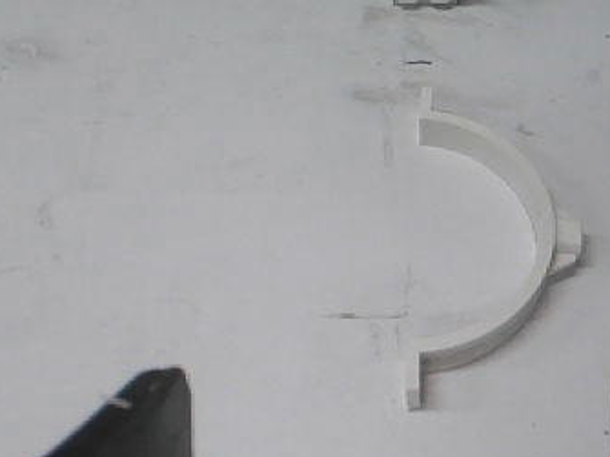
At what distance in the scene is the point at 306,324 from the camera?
1.252ft

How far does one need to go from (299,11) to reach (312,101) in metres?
0.063

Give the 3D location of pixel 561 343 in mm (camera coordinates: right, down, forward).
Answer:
(106, 47, 364)

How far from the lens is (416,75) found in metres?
0.448

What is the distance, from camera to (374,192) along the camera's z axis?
0.414 m

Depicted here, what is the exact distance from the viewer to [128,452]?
9.6 cm

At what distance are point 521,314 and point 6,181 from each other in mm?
246

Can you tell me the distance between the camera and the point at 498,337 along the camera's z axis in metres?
0.360

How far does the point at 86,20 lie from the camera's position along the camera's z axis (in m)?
0.491

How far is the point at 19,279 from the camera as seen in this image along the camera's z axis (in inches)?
16.04

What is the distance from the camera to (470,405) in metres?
0.355

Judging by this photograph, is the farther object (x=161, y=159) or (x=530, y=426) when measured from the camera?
(x=161, y=159)

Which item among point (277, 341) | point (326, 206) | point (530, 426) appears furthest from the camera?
point (326, 206)

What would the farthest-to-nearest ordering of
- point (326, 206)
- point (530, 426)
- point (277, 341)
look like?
1. point (326, 206)
2. point (277, 341)
3. point (530, 426)

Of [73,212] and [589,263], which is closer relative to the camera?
[589,263]

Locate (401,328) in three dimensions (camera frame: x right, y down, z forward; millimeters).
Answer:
(40, 42, 376)

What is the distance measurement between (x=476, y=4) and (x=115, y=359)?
25.6 cm

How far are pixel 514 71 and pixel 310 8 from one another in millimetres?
116

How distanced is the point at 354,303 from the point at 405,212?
5.1cm

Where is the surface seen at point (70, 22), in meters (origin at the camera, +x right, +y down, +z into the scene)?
(-0.125, -0.110, 0.491)

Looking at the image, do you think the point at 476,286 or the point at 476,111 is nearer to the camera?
the point at 476,286

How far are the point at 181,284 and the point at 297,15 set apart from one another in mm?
167

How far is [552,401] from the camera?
13.87 inches
